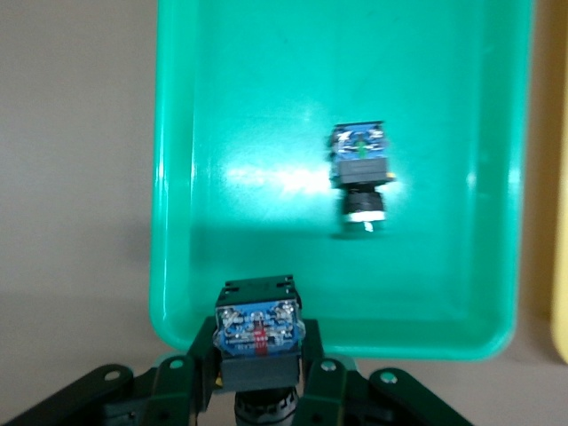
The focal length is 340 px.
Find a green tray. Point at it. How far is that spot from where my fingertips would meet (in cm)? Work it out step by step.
Where the fingertips would meet: pixel (263, 339), depth ≈ 16.4 cm
Green tray: pixel (259, 77), depth ≈ 25.6 cm
Forward = object depth - fingertip depth = 25.6 - 16.4 = 9.2 cm
Right of the fingertips ≈ -0.9 cm
Down from the fingertips ≈ -16.2 cm
Total distance = √(forward² + right² + down²) = √(9.2² + (-0.9)² + (-16.2)²) = 18.7 cm
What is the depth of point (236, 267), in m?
0.26
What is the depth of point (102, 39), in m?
0.26
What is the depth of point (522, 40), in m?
0.23
